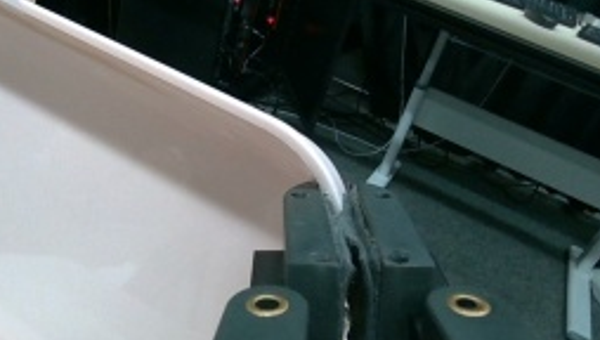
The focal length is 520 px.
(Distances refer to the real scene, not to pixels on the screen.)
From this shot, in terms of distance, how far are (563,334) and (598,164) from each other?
0.570 m

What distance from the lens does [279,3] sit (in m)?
2.146

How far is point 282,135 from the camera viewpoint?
134 millimetres

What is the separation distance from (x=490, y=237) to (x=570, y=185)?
0.317 meters

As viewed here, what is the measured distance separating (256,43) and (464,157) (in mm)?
1034

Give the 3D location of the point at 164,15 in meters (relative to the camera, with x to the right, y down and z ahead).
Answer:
(-0.453, -0.515, 1.717)

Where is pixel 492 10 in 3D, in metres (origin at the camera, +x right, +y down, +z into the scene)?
(0.491, -0.407, 1.333)

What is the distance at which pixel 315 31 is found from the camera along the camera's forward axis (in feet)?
6.719

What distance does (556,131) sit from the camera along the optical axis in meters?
1.939

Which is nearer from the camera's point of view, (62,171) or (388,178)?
(62,171)

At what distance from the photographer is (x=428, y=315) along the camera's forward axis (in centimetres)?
6.9

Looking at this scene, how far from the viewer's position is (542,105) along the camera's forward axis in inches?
75.68

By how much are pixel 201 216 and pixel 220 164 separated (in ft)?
0.064

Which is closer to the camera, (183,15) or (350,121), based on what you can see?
(183,15)

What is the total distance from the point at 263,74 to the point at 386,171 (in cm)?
69.4

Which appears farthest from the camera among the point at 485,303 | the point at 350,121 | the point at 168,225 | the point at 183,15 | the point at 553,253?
the point at 350,121

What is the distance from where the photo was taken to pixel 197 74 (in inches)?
71.91

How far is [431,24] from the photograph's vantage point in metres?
1.197

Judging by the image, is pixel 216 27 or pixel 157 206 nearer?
pixel 157 206

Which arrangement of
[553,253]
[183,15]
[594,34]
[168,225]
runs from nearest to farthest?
[168,225] → [594,34] → [183,15] → [553,253]

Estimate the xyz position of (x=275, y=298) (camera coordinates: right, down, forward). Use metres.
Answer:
(-0.003, 0.018, 0.070)

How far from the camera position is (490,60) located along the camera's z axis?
6.134 feet

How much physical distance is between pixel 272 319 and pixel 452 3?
1.331 meters
